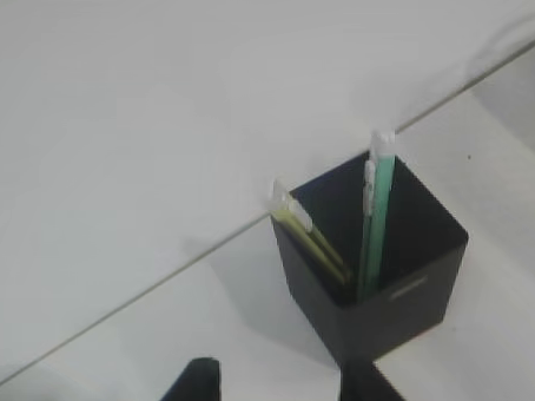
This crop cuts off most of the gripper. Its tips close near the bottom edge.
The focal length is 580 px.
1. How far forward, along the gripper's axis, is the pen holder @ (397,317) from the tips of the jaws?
6.7 in.
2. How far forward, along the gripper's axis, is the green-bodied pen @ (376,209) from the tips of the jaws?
7.6 in.
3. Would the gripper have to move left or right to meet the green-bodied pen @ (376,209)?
Right.
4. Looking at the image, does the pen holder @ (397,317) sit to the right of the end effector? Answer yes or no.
Yes.
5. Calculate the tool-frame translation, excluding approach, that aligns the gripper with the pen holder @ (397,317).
2.5 in right, then 2.8 in down.
